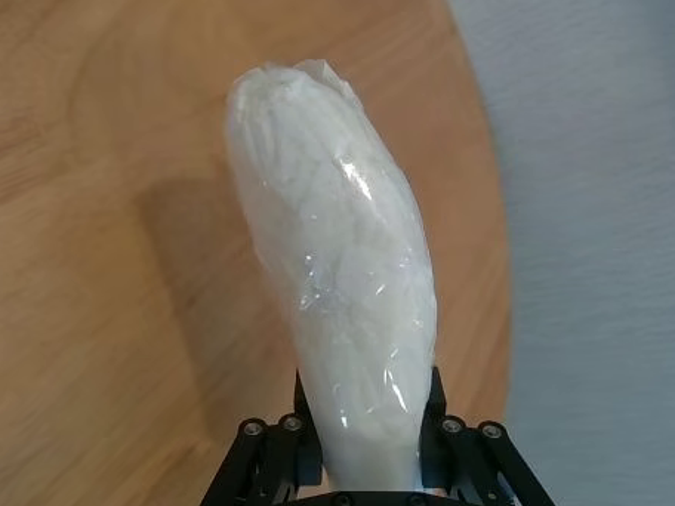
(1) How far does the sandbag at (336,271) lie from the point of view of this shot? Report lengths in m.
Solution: 0.133 meters
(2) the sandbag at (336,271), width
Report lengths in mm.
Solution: 38 millimeters
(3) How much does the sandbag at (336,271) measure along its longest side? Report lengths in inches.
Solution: 4.0 inches
